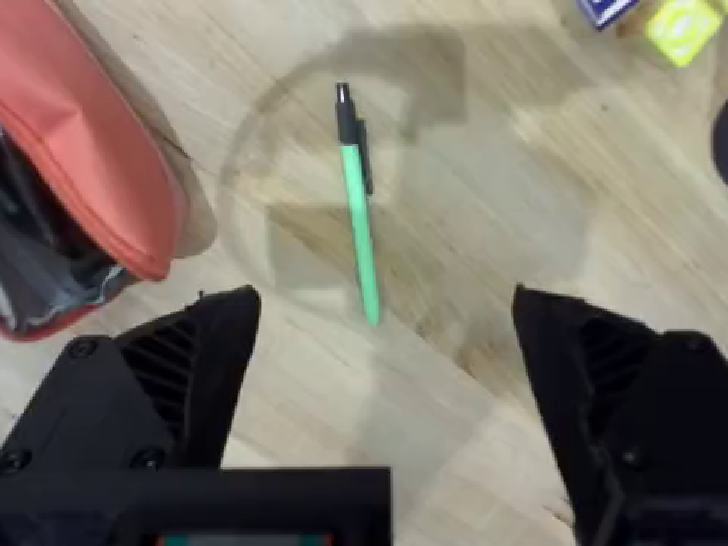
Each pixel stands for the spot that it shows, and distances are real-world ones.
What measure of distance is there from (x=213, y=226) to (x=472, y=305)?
0.168 m

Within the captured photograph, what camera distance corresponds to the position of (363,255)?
1.091 ft

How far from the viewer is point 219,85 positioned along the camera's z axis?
308 mm

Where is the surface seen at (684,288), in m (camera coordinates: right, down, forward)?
(0.209, 0.010, 0.355)

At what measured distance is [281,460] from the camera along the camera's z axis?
38.7 centimetres

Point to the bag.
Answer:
[44,169]

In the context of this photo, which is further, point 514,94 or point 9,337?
point 514,94

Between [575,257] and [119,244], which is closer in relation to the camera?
[119,244]

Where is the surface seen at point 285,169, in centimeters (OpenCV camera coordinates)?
(-4.5, -6.1, 32.3)

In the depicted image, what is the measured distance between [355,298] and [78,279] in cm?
15.5

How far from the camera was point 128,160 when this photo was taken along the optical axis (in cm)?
26.3

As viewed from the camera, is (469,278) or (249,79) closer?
(249,79)

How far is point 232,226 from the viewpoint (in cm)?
33.3

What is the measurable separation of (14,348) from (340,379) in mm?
204

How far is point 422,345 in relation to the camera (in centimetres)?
36.2

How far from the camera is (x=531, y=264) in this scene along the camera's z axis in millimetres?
346

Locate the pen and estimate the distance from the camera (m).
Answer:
[358,226], 0.327 m

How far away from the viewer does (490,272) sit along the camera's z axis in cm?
34.7

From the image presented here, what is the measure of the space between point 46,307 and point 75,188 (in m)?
0.070
